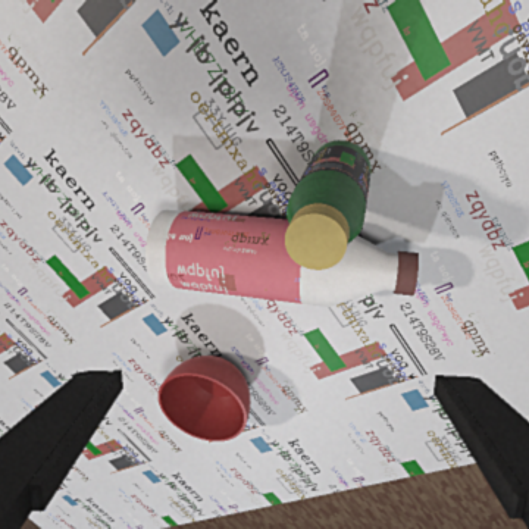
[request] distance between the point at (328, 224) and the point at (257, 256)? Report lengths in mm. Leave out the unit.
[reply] 96
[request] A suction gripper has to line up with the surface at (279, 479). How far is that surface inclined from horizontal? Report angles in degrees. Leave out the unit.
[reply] 0
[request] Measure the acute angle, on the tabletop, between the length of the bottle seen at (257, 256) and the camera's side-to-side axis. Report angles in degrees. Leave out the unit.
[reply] 1
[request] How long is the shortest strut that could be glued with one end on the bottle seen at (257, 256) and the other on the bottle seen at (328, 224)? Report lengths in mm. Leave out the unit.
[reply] 9
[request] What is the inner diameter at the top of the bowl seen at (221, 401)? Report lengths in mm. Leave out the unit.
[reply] 81
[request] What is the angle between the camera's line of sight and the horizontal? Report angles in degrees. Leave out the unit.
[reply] 57
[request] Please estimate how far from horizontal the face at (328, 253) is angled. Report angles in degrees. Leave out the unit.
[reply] 0
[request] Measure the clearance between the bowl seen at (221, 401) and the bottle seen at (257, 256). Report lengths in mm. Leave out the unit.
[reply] 83
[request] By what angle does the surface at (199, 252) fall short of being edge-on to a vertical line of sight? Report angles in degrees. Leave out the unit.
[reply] 61
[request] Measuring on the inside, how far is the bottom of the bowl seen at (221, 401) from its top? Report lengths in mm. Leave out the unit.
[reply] 40
